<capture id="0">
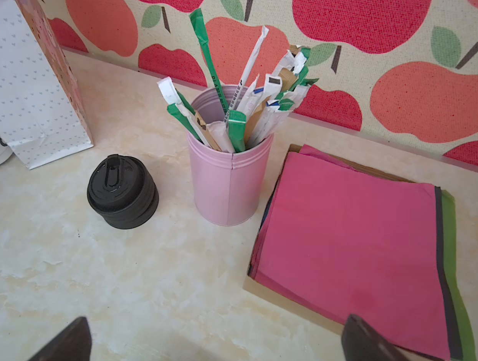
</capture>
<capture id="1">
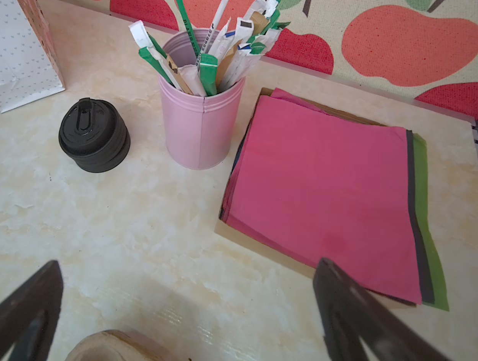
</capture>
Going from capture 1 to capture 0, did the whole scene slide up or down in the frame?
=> down
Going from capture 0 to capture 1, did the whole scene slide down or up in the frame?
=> up
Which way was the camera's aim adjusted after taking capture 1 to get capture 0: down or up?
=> up
